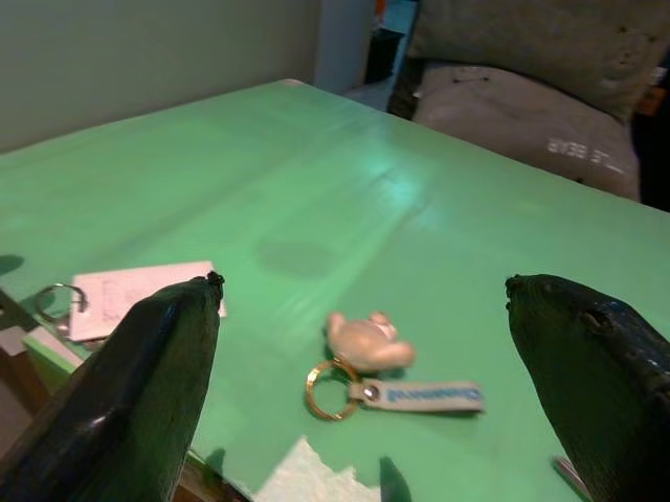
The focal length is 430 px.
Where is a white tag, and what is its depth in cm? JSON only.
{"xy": [403, 396], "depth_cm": 23.1}
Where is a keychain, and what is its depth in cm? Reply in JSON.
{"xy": [366, 347], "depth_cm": 23.0}
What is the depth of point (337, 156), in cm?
47.6
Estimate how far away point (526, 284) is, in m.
0.095
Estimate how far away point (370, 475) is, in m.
0.203
